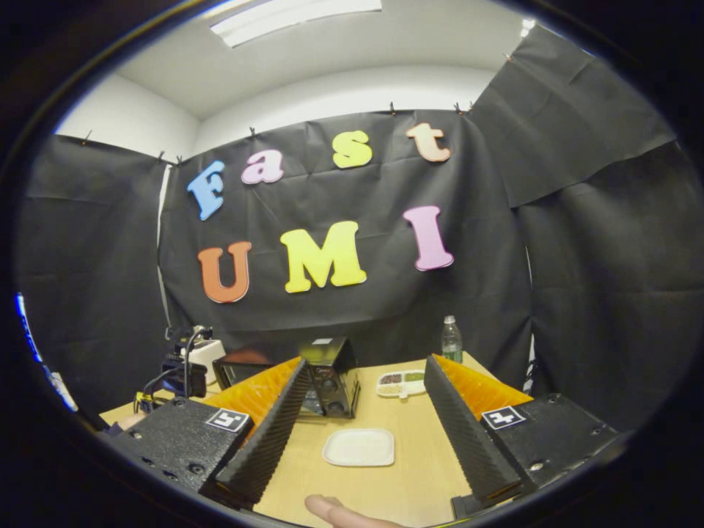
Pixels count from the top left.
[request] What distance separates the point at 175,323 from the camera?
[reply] 1014 millimetres
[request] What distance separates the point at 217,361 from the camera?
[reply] 499 millimetres
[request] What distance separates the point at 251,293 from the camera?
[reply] 1012 millimetres
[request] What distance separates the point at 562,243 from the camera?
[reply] 614 millimetres
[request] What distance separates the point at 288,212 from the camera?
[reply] 1048 millimetres
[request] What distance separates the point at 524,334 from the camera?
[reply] 841 millimetres
